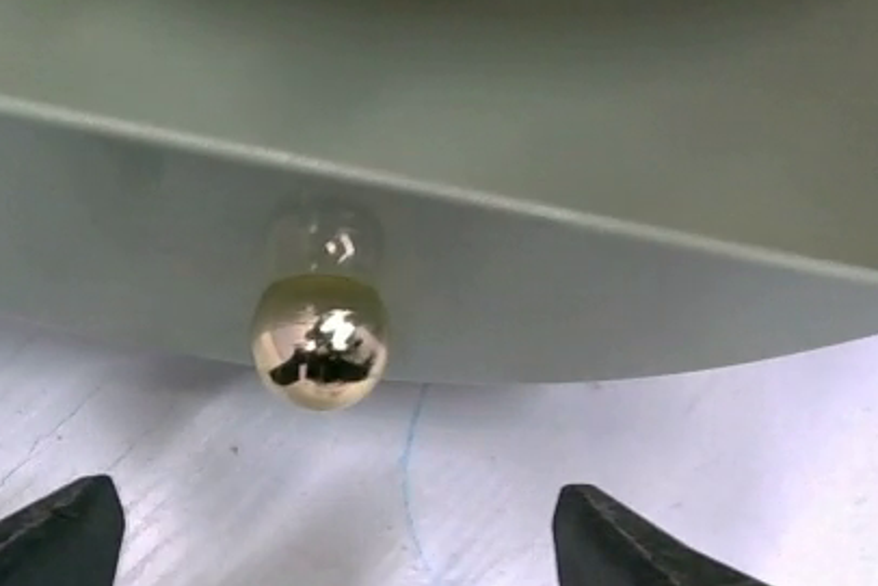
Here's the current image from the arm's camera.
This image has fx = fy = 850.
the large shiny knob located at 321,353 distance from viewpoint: 13 centimeters
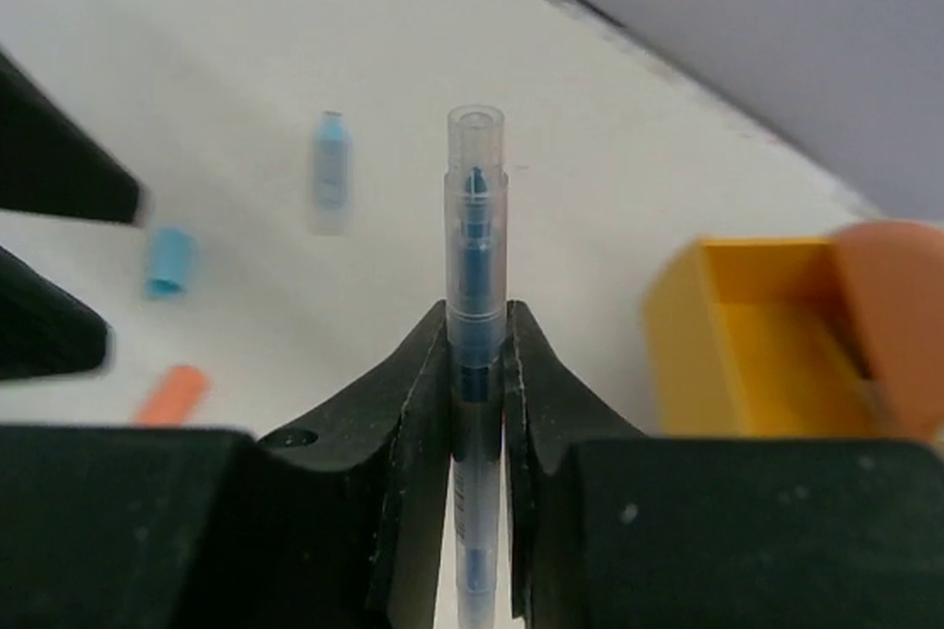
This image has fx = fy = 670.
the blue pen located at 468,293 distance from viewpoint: 11 centimeters
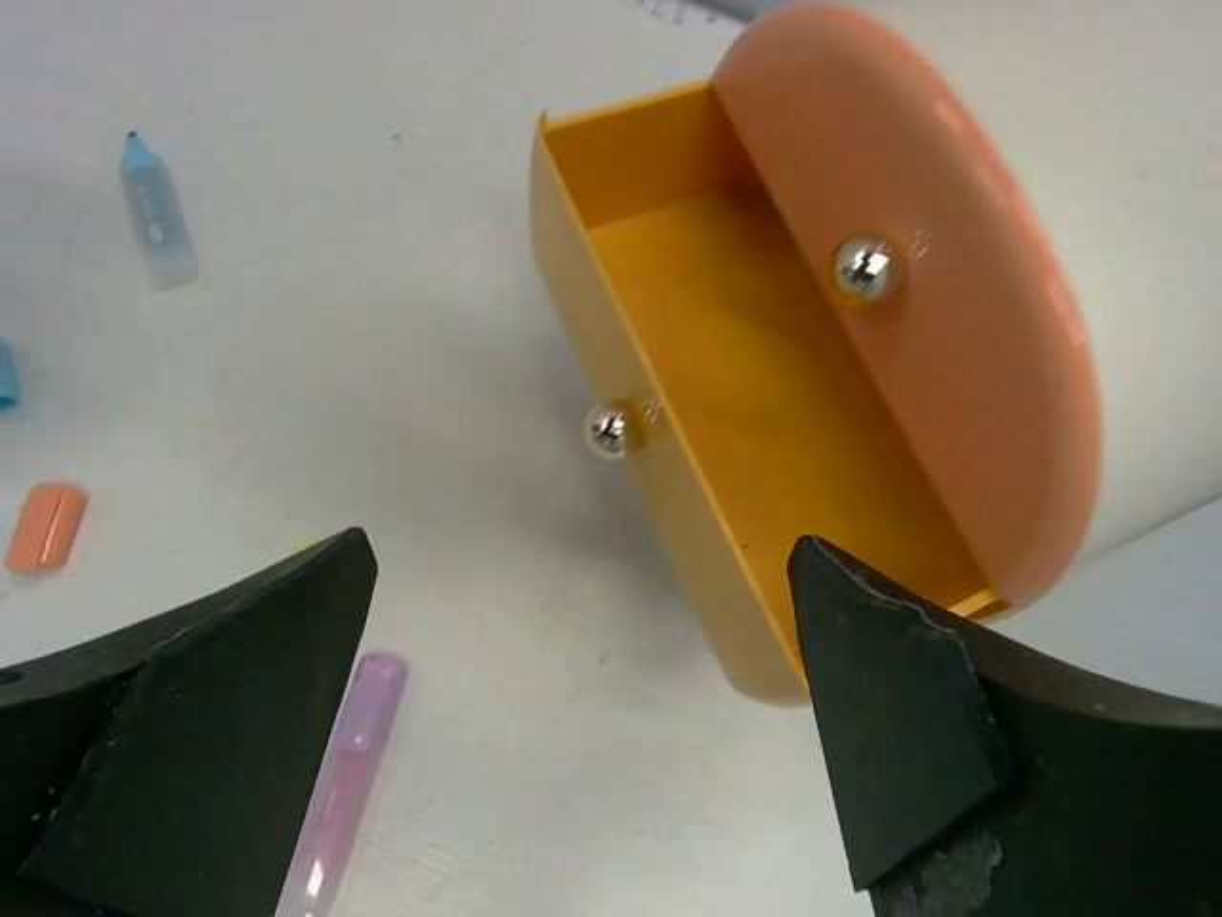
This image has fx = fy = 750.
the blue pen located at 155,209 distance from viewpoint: 42 centimeters
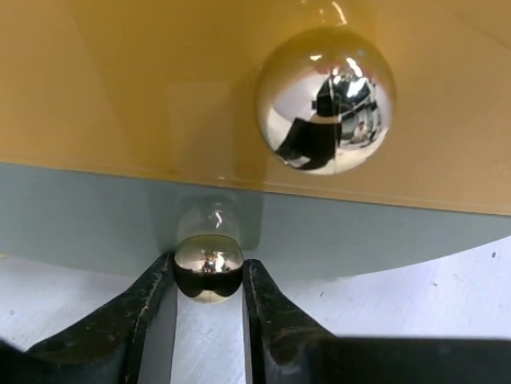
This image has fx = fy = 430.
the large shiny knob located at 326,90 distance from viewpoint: 7 centimeters
